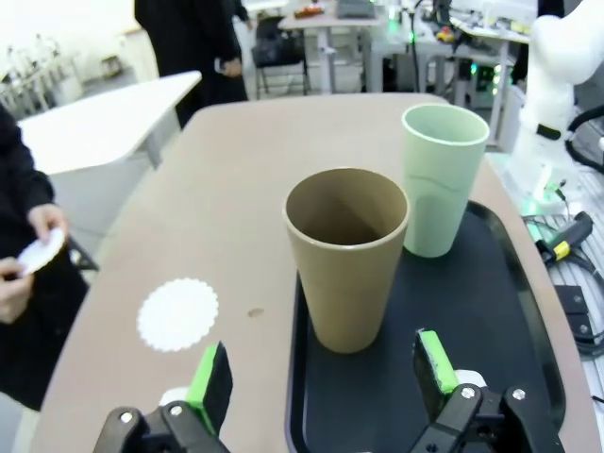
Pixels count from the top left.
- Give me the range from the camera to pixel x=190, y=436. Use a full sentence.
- The camera sees pixel x=190, y=436 at a depth of 7.7 centimetres.
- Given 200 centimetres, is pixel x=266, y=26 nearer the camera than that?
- No.
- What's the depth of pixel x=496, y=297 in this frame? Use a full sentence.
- In this image, the depth of pixel x=496, y=297 is roughly 33.5 centimetres.
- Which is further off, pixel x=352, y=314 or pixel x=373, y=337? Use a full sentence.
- Of the pair pixel x=352, y=314 and pixel x=373, y=337, the one farther out is pixel x=373, y=337.
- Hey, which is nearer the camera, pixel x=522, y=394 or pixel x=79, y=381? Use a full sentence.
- Of pixel x=522, y=394 and pixel x=79, y=381, the one in front from the camera's view is pixel x=522, y=394.
